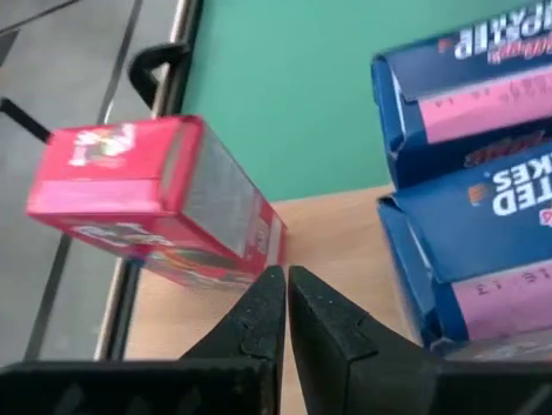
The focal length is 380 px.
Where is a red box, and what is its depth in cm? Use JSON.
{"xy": [154, 200], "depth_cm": 12.8}
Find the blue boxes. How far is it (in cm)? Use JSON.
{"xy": [506, 200], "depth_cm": 8.4}
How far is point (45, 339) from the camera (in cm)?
145.8
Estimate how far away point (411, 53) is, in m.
0.112
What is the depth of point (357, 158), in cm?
29.5
